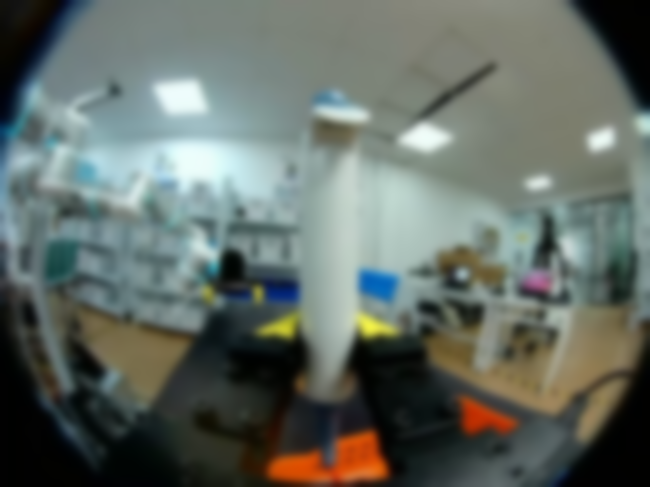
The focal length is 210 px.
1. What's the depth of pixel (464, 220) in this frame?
12.2 feet
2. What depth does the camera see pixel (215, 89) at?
5.3 feet
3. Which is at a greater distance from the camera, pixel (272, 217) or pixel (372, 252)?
Pixel (372, 252)
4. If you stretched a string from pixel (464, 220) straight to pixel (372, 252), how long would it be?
7.6 feet
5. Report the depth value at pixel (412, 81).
4.8 feet
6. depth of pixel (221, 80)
4.9 feet
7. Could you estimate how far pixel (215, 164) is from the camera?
8.2 feet
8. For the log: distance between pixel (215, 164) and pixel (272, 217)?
3.9 feet
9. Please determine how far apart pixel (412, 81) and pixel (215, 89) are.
6.4 feet
